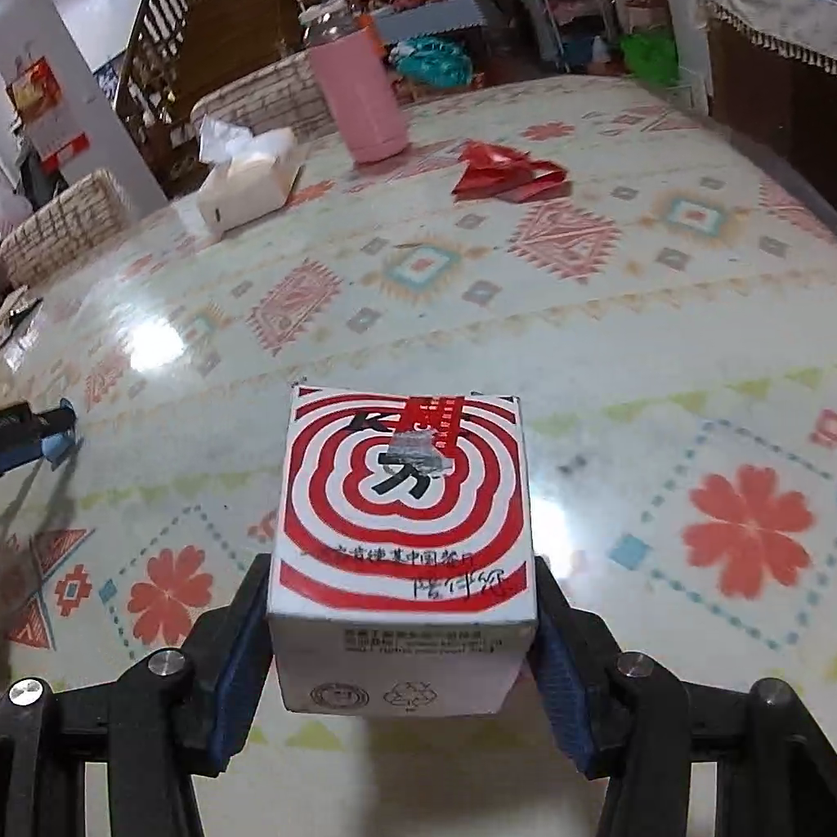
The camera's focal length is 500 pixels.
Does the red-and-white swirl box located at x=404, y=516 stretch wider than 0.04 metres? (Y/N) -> Y
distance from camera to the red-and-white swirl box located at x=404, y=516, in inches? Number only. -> 3.9
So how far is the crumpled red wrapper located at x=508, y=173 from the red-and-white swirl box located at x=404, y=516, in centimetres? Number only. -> 32.8
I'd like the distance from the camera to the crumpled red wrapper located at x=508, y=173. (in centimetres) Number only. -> 33.5
